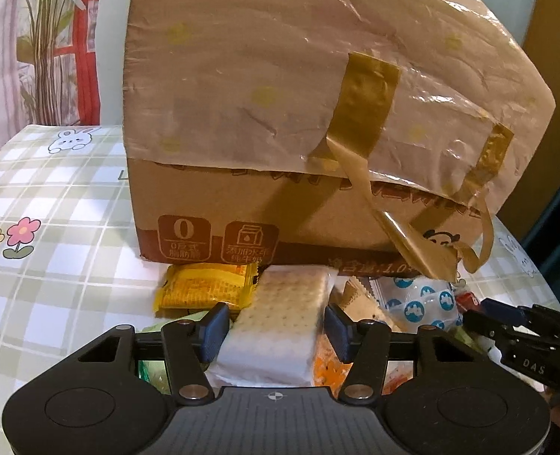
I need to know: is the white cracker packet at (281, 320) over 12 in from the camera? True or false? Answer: False.
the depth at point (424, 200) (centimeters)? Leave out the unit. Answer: 17.5
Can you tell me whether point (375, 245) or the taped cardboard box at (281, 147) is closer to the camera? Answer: taped cardboard box at (281, 147)
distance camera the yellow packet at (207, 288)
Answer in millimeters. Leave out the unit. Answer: 170
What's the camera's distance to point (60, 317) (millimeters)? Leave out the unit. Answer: 143
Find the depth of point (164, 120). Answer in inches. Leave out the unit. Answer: 4.9
